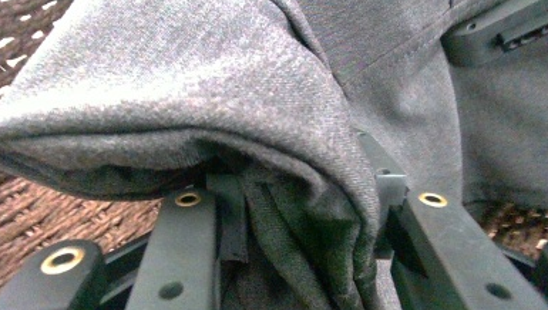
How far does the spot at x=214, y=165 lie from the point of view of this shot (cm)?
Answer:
7.9 cm.
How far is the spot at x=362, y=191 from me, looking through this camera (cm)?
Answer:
6.8 cm.
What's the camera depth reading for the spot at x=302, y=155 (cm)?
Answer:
6.3 cm.
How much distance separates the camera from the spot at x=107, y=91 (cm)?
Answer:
6.1 cm.
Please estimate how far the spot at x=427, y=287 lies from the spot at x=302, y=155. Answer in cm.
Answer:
3.6 cm.
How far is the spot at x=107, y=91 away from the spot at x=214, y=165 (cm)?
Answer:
3.0 cm.
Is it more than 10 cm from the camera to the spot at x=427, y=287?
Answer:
No.
